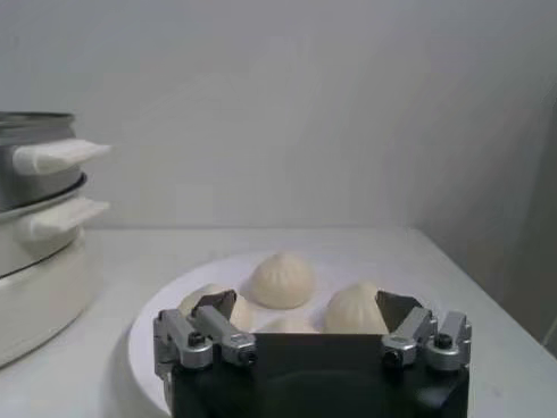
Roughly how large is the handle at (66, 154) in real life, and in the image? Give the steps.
Real span ~ 8.5 cm
Edges: (14, 163), (109, 148)
Span in pixels = sqrt((109 - 14)**2 + (163 - 148)**2) = 96 px
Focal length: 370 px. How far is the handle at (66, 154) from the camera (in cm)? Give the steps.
Depth = focal length * real span / span in pixels = 370 * 8.5 / 96 = 32.8 cm
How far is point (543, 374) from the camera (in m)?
0.363
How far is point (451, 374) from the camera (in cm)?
14.2
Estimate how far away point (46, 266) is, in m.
0.348
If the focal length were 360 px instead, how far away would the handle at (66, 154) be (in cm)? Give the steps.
Depth = focal length * real span / span in pixels = 360 * 8.5 / 96 = 31.9 cm
